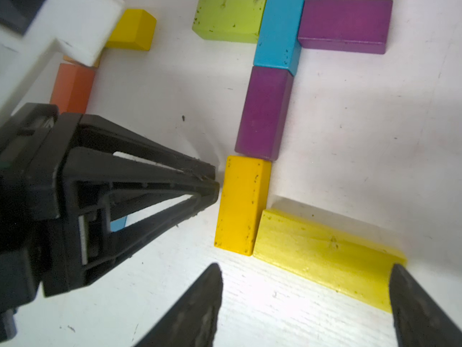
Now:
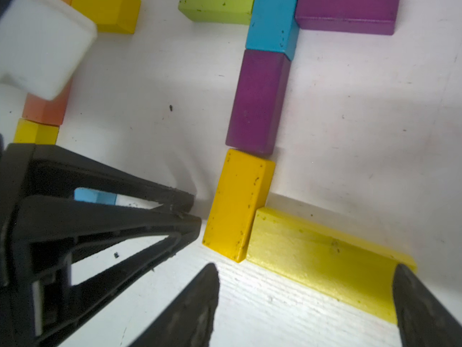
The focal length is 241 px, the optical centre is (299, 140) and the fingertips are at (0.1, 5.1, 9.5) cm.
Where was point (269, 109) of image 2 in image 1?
[274, 119]
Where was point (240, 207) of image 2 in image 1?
[245, 205]
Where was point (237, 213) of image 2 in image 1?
[244, 212]
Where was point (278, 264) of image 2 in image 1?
[282, 259]
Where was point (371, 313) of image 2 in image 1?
[367, 303]
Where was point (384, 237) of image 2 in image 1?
[378, 235]
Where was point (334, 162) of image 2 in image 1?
[332, 167]
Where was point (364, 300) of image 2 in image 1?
[360, 290]
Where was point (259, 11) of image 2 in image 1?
[265, 32]
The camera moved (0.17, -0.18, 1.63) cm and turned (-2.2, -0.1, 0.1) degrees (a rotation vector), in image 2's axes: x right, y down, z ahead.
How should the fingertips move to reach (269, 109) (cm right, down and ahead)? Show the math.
Same point in image 1: (274, 119)
Lens distortion: small
Without the rotation = (274, 119) rotated by (2.2, 0.1, -0.1) degrees = (274, 110)
Shift in x = 274 - 269 = 5 px, too small to triangulate
Depth by eye ≈ 14.7 cm
Right of the camera ≈ -1.9 cm
Down from the camera ≈ -1.7 cm
From the fingertips = (right, down, depth) - fingertips = (-1.9, -1.7, 14.7) - (0.1, 5.1, 9.5) = (-2.0, -6.8, 5.2) cm
Between the fingers? no
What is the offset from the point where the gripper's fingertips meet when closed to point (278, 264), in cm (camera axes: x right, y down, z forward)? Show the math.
Same point in image 1: (282, 259)
Lens distortion: small
Without the rotation = (282, 259) rotated by (2.2, 0.1, -0.1) degrees = (283, 248)
Shift in y = 248 - 264 = -16 px
Pixels from centre = 248 - 140 = 108 px
Depth = (focal length · move down - pixels from centre · move ahead) / shift = (241 · (-0.18) - 108 · 1.63) / (-16) = (-43.38 - 176.04) / (-16) = -219.42 / (-16) = 13.7 cm
Right of the camera ≈ -1.2 cm
Down from the camera ≈ 6.6 cm
From the fingertips = (right, down, depth) - fingertips = (-1.2, 6.6, 13.7) - (0.1, 5.1, 9.5) = (-1.3, 1.5, 4.2) cm
Between the fingers? no
